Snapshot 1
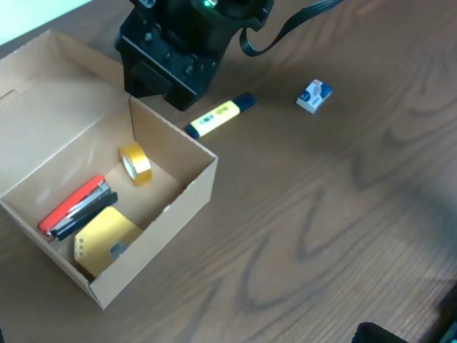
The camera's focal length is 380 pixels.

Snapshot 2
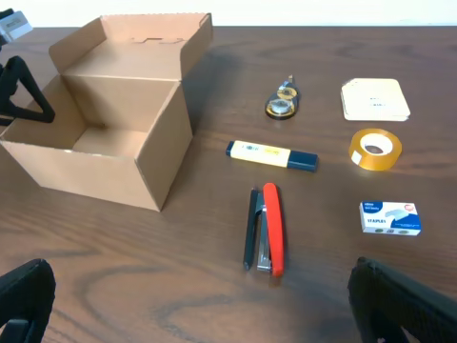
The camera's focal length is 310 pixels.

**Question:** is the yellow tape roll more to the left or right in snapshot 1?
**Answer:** Left

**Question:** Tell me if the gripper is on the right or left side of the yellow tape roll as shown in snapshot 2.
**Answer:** Left

